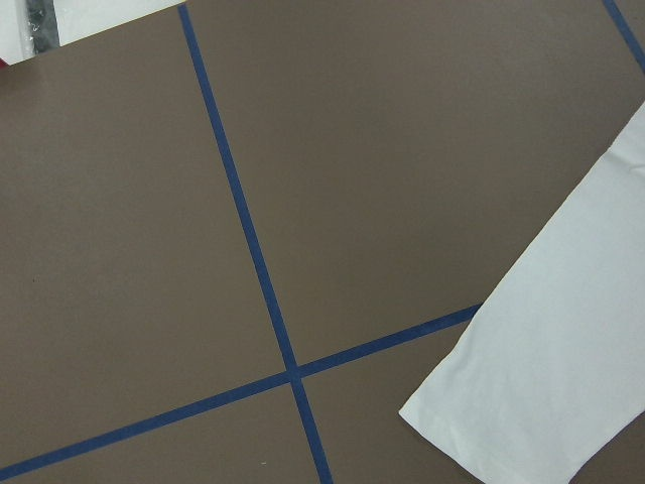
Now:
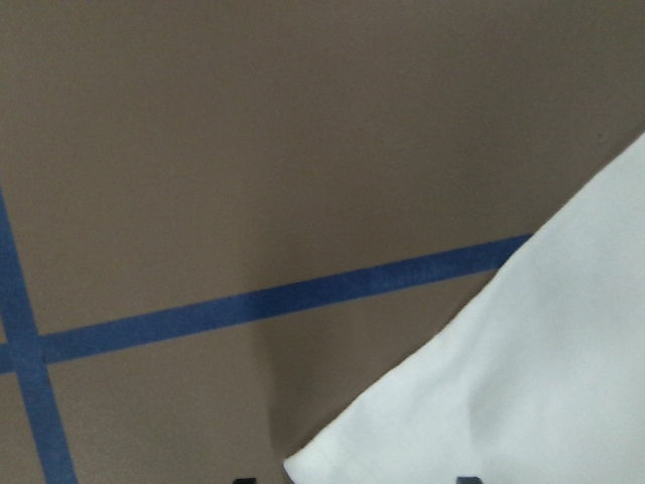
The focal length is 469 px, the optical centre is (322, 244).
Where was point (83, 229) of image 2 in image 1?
[310, 323]
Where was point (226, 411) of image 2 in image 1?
[371, 390]
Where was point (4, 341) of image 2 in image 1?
[285, 370]
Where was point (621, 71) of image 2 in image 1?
[505, 232]
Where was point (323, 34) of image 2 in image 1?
[385, 241]
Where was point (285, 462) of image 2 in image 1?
[399, 411]
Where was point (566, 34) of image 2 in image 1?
[478, 223]
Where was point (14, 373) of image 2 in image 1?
[289, 382]
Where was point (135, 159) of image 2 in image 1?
[325, 295]
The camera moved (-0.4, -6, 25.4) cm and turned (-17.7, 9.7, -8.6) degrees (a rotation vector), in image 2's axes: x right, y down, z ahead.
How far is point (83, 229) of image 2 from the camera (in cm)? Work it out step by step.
Match in image 1: (310, 323)
Lens distortion: small
Corrected for the turn = (310, 323) rotated by (17.7, -9.7, 8.6) degrees = (228, 168)
Parallax in x = 228 - 83 = 145 px
Pixels from centre = 228 - 322 = -94 px
Depth = (focal length * move right - pixels from centre * move ahead) / parallax = (469 * (-0.4) - (-94) * 25.4) / 145 = (-187.6 - (-2387.6)) / 145 = 2200 / 145 = 15.2 cm
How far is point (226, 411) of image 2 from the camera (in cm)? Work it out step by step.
Match in image 1: (371, 390)
Lens distortion: small
Corrected for the turn = (371, 390) rotated by (17.7, -9.7, 8.6) degrees = (280, 240)
Parallax in y = 240 - 411 = -171 px
Pixels from centre = 240 - 244 = -4 px
Depth = (focal length * move down - pixels from centre * move ahead) / parallax = (469 * (-6) - (-4) * 25.4) / (-171) = (-2814 - (-101.6)) / (-171) = -2712.4 / (-171) = 15.9 cm
